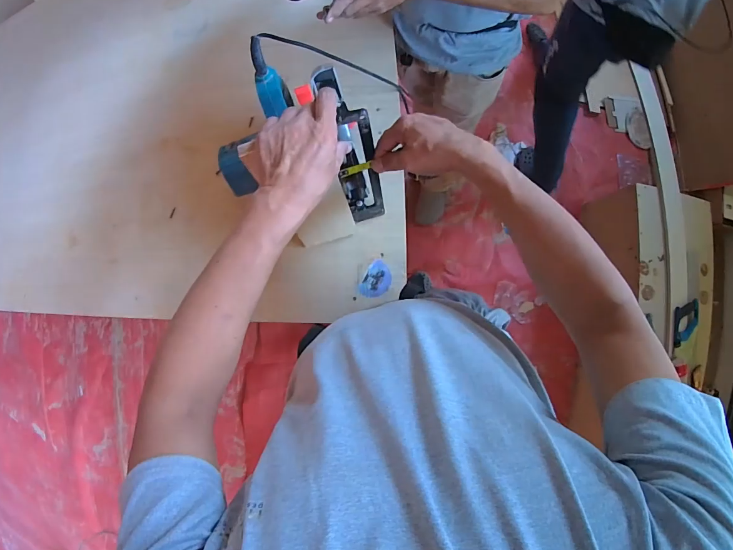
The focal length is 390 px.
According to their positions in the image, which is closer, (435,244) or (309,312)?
(309,312)

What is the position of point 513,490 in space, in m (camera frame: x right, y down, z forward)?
(0.098, 0.136, 0.207)

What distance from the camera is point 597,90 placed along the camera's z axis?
4.936 feet

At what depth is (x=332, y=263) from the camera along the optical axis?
2.373 ft

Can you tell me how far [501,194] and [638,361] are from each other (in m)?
0.23

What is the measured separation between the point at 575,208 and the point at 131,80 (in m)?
1.81

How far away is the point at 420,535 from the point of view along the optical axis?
0.653 feet

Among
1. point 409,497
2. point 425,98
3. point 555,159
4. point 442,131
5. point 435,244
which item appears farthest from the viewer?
point 435,244

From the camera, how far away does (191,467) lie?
0.923 ft

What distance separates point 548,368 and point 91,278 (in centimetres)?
166.3

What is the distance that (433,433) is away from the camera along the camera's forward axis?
0.907ft

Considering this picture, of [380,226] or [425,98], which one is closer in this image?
[380,226]

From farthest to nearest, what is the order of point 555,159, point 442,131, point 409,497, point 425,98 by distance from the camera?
point 555,159
point 425,98
point 442,131
point 409,497

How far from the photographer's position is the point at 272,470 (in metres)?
0.27

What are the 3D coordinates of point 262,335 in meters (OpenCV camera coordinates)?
(-0.432, 0.252, 1.560)

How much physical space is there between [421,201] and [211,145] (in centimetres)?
93.1

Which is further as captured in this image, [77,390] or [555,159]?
[77,390]

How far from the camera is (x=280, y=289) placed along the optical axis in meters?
0.71

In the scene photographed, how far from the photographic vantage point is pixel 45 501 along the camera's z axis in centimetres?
153.7

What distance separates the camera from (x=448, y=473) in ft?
0.78

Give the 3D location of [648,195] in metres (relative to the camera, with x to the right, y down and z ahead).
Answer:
(1.035, -0.296, 1.104)

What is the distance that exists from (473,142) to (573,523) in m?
0.40

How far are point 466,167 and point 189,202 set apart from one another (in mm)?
586
